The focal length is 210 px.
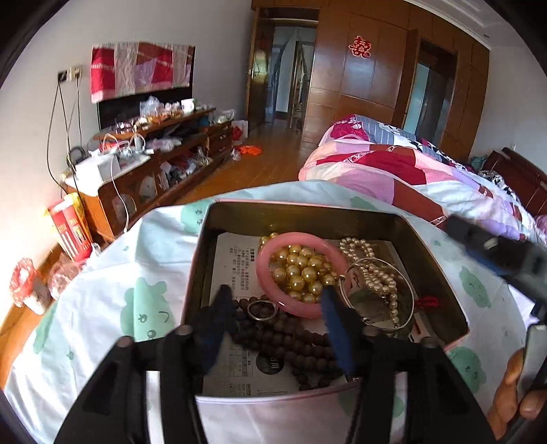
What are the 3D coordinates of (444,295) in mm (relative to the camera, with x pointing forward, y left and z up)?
(129, -143, -51)

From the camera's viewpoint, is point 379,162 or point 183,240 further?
point 379,162

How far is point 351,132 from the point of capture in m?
1.05

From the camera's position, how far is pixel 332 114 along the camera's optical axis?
2449 mm

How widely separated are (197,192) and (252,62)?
225.9 cm

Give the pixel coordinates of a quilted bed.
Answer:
(393, 171)

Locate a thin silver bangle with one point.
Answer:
(409, 290)

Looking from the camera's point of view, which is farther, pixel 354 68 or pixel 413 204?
pixel 354 68

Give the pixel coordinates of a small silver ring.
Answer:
(262, 310)

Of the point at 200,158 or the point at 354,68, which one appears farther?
the point at 354,68

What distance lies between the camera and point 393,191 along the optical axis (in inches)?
16.79

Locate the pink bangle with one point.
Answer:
(265, 270)

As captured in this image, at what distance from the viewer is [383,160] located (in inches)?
25.03

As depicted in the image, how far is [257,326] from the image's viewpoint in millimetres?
126

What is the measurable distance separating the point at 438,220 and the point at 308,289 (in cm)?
44.1

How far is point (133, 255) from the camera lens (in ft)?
0.52

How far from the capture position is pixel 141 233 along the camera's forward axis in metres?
0.18

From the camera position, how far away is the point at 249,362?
0.12 metres

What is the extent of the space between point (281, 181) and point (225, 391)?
1.70 metres

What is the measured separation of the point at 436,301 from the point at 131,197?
1180mm

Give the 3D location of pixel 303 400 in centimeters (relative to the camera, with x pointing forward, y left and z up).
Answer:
(10.2, -1.8, -10.5)

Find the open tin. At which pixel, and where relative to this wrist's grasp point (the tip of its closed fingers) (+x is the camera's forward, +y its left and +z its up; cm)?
(202, 246), offset (1.2, 5.2, 2.7)
